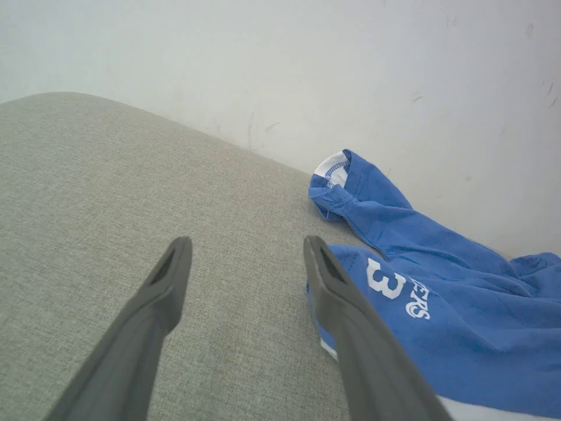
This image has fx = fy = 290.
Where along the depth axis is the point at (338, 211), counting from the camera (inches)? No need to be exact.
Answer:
Close to 11 inches.
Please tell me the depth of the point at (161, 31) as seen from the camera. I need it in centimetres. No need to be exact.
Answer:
About 45 centimetres from the camera.
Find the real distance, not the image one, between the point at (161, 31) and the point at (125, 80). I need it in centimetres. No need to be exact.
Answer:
My estimate is 12 centimetres.
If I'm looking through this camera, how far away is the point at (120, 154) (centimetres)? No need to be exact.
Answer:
It's 28 centimetres away.
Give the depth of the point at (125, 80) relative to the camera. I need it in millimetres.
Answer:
Approximately 506 millimetres.
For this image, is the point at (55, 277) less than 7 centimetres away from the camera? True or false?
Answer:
False
